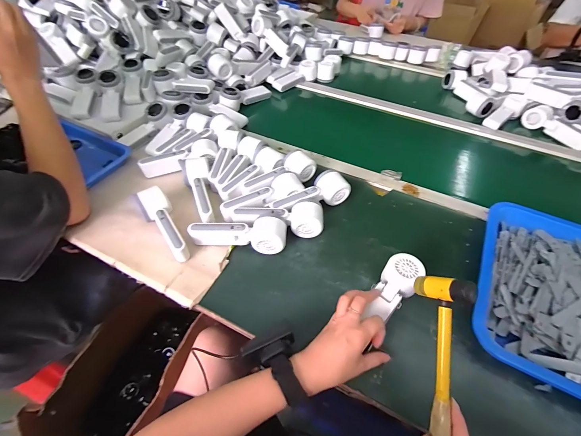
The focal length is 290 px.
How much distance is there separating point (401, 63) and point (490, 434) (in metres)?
1.203

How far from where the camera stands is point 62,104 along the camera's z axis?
0.728 m

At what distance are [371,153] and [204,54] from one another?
2.067 ft

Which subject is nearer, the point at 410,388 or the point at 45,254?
the point at 410,388

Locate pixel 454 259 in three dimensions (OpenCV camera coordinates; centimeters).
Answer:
(29.8, 7.6, 52.1)

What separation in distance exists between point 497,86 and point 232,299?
958mm

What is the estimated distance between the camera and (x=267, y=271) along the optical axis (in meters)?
0.500

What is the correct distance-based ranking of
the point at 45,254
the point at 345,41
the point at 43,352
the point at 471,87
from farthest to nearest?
the point at 345,41
the point at 471,87
the point at 43,352
the point at 45,254

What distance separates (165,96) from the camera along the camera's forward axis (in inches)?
29.99

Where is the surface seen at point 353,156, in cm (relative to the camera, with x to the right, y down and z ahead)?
(22.1, -21.7, 100.8)

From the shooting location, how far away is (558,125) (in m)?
0.797

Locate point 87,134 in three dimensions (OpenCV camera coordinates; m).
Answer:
(-0.491, -0.202, 0.693)

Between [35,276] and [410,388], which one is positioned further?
[35,276]

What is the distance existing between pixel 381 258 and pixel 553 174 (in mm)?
1279

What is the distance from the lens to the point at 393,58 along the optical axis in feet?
3.732

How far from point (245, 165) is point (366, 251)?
0.313 metres

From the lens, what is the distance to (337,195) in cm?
57.7

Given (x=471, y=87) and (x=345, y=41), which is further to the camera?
(x=345, y=41)

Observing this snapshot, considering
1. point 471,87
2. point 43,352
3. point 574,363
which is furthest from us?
point 471,87

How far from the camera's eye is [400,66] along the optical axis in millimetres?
1155

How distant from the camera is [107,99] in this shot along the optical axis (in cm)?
75.3

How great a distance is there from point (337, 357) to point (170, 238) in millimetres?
326

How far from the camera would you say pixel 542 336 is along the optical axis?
41.6cm
